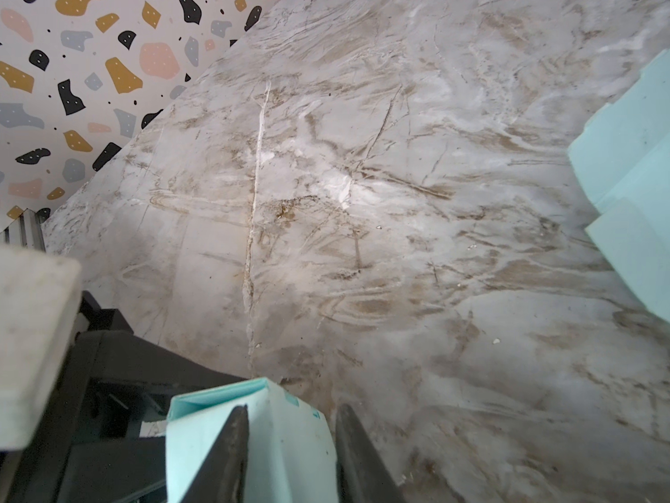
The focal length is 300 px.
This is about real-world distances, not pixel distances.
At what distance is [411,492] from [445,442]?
3.0 centimetres

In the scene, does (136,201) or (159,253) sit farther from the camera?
(136,201)

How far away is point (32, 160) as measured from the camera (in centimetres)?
39.9

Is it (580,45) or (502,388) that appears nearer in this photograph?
(502,388)

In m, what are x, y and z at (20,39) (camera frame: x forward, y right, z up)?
(0.339, -0.417, 0.265)

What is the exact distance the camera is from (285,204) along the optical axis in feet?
0.915

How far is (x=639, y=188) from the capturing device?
0.657ft

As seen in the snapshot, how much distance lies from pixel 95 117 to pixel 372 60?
43.6 centimetres

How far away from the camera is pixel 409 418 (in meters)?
0.179

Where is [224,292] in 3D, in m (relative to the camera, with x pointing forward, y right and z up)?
(0.250, -0.097, -0.034)

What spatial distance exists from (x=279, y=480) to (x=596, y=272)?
20.1 centimetres

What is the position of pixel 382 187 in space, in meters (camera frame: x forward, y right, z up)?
(0.260, 0.037, 0.051)

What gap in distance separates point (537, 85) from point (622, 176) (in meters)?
0.107

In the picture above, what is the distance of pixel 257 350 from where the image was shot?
0.719ft

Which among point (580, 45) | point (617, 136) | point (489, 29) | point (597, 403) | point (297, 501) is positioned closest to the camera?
point (297, 501)

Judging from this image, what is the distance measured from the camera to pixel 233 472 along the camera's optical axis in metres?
0.066

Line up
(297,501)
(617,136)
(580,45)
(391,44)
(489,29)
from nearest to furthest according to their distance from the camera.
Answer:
(297,501), (617,136), (580,45), (489,29), (391,44)

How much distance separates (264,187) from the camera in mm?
297

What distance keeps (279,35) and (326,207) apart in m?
0.321

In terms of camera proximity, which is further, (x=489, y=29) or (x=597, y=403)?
(x=489, y=29)

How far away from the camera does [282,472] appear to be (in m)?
0.087

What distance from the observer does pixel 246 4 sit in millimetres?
517

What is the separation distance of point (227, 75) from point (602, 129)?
0.428 meters
